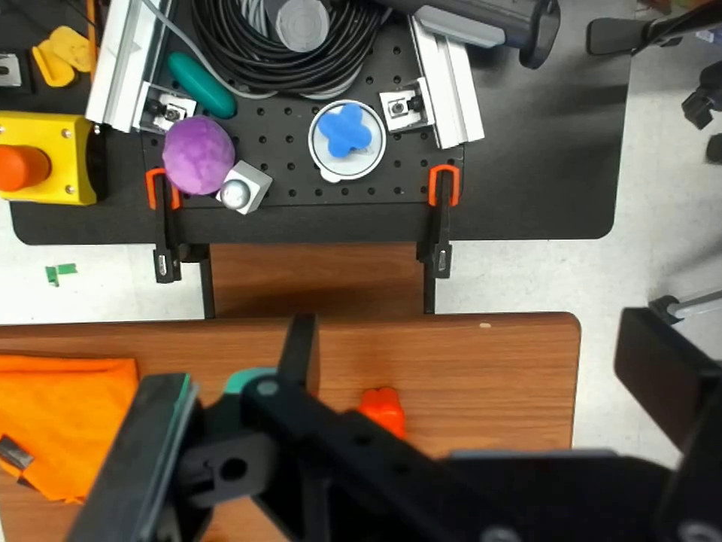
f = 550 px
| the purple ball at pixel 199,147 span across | 6.0 cm |
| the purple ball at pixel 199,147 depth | 46.8 cm |
